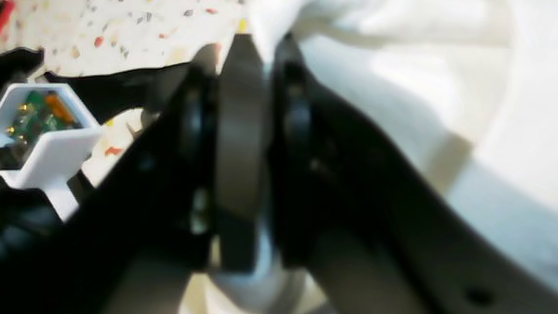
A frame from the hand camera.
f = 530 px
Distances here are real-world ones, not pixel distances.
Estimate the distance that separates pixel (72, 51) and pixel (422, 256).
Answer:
40 centimetres.
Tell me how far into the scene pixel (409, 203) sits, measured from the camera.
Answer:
7 centimetres.
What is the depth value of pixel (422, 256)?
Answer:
6 centimetres.
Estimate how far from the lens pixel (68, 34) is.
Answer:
42 centimetres.
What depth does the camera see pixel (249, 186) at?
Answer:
9 centimetres.
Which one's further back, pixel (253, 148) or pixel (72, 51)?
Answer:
Pixel (72, 51).
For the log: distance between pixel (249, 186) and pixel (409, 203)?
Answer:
3 centimetres.
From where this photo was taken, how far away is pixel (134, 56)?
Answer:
37 centimetres.
